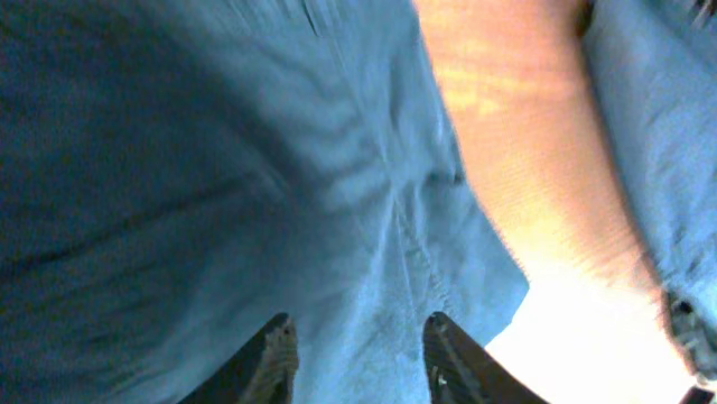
left or right to line up w/ the garment @ x=235, y=190?
left
Report the distance the garment @ x=235, y=190 lies ahead of the fingertips along the gripper's heading. Use cm.
8.2
Vertical misalignment, gripper frame, to the garment @ x=235, y=190: how much and which way? Use cm. Use signs: + is down.
-0.4
